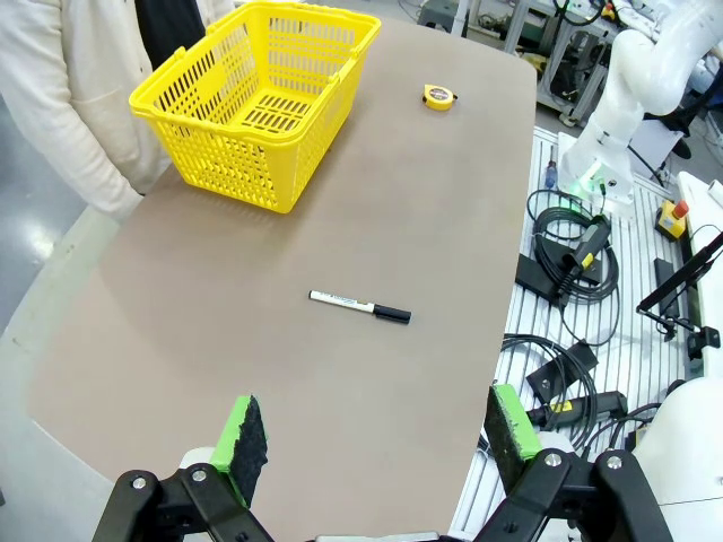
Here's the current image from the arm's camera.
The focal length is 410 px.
farther object (the marker @ (359, 306) | the spot at pixel (700, 221)) ... The spot at pixel (700, 221).
distance from camera to the spot at pixel (61, 125) ... 44 cm.
range to the spot at pixel (603, 176) ... 85 cm.
direct distance the marker @ (359, 306)–the spot at pixel (569, 199) ... 66 cm.
the spot at pixel (691, 169) depth value ... 232 cm.
farther one between the spot at pixel (569, 199) and the spot at pixel (604, 431) ... The spot at pixel (569, 199).
the spot at pixel (460, 236) z distance from camera ... 61 cm.
